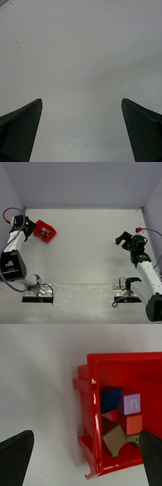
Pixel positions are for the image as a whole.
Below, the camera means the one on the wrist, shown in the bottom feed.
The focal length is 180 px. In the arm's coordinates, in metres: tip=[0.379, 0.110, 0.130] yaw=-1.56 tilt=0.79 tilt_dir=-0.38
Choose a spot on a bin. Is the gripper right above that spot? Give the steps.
Bin: pixel (154, 371)
Where the gripper would land: (57, 420)
Gap right in the picture ≈ 0.139 m
Gap up in the picture ≈ 0.072 m
Picture right, in the arm's axes = (cos(yaw), sin(yaw)) = (cos(-1.56), sin(-1.56)) = (0.011, -1.000)
Picture up, in the arm's axes = (-sin(yaw), cos(yaw)) = (1.000, 0.011)
Move = gap right × picture right + gap up × picture up = 0.139 × (0.011, -1.000) + 0.072 × (1.000, 0.011) = (0.074, -0.138) m
Target = tip + move = (0.379, 0.110) + (0.074, -0.138) = (0.453, -0.028) m
Distance to move = √(0.074² + (-0.138)²) = 0.157 m
Lined up (within 0.02 m)? 0.157 ≥ 0.02, so no
